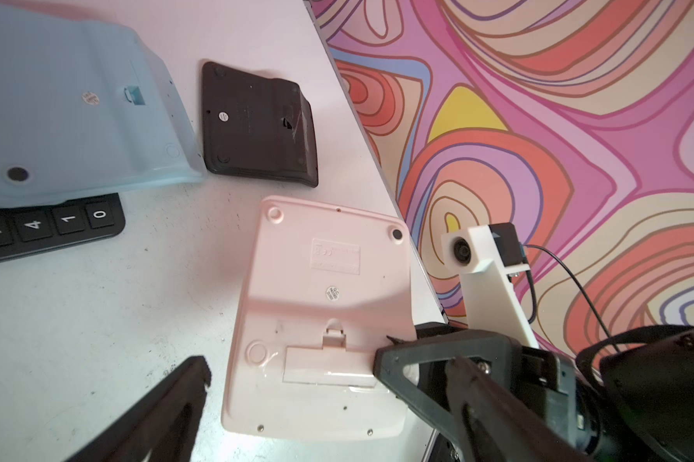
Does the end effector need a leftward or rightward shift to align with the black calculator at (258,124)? Left.
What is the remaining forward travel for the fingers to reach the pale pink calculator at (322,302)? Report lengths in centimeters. 5.8 cm.
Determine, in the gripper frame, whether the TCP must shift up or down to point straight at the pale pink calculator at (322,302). Down.
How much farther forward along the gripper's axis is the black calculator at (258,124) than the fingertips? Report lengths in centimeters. 24.6 cm.
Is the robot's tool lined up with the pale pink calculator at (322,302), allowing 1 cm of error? No.
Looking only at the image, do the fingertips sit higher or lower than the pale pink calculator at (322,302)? Lower.
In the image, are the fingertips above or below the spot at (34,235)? Below.
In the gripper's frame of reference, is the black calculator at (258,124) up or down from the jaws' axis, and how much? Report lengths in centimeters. 5.0 cm up.
